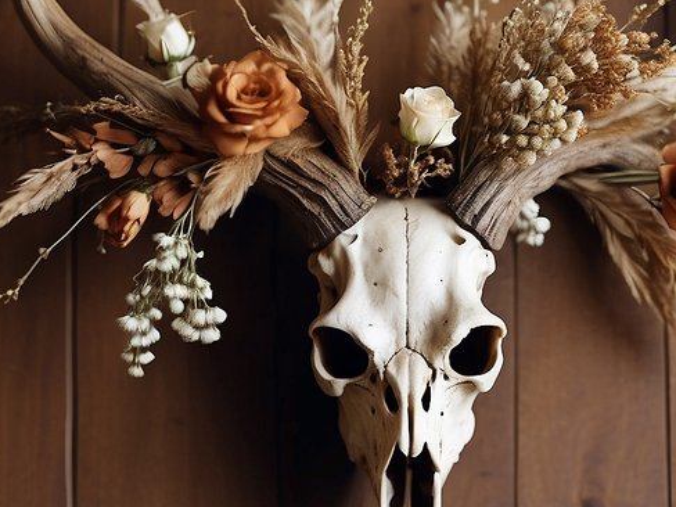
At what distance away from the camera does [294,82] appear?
1.68 metres

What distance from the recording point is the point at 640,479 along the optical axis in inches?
71.6

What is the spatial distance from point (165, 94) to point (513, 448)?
50 cm

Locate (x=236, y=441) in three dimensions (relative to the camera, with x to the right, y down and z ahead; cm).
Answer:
(-10, 19, 181)

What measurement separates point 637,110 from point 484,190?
17cm

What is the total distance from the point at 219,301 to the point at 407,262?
263mm

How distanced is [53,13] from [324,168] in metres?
0.31

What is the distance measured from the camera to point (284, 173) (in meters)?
1.67

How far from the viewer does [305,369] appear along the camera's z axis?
1816mm

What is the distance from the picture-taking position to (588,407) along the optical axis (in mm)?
1830

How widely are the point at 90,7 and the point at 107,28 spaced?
30 millimetres

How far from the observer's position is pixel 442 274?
163 cm

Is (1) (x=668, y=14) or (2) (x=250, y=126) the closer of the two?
(2) (x=250, y=126)

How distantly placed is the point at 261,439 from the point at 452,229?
0.32 m

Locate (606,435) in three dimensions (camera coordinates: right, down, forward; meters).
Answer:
(0.27, 0.19, 1.83)

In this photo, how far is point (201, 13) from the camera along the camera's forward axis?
1883 mm

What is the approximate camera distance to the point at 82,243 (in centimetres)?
184

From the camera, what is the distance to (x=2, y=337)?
183 cm

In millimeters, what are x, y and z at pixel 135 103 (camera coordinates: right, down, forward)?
(-192, -142, 1691)
